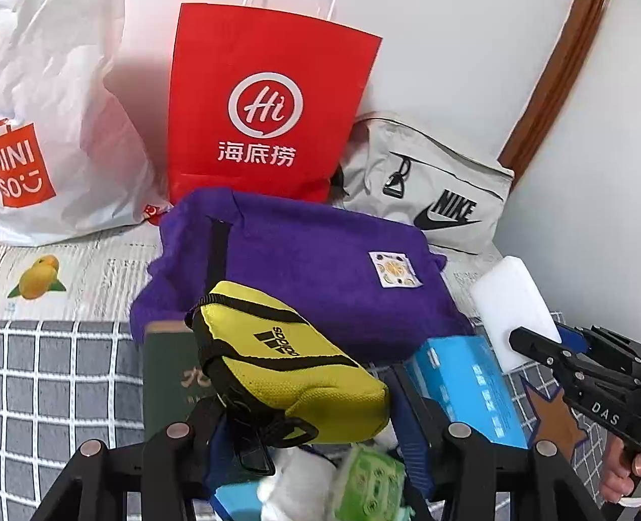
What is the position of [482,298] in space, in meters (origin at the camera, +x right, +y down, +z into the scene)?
(0.135, 0.029, 0.232)

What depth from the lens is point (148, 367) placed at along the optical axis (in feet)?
0.595

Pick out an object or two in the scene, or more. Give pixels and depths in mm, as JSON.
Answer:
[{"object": "yellow pouch", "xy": [288, 365], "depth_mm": 92}]

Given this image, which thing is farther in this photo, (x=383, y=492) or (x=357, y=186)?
(x=357, y=186)

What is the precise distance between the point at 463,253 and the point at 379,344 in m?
0.339

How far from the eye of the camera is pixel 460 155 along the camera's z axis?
0.448 metres

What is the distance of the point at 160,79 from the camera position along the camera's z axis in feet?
1.132

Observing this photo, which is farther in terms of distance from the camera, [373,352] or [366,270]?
[366,270]

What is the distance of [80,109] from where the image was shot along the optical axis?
0.190m

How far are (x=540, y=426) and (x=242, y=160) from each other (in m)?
0.536

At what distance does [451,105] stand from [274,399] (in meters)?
0.636

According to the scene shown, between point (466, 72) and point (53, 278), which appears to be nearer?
point (53, 278)

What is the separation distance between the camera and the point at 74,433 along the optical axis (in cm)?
16.2

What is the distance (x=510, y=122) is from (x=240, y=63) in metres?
0.636

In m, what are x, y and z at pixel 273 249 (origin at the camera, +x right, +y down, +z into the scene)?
(-0.058, -0.013, 0.381)

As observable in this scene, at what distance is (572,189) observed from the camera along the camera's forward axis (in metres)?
0.514

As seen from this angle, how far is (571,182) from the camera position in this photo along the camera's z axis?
0.514 metres

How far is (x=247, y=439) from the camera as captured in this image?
0.277 ft
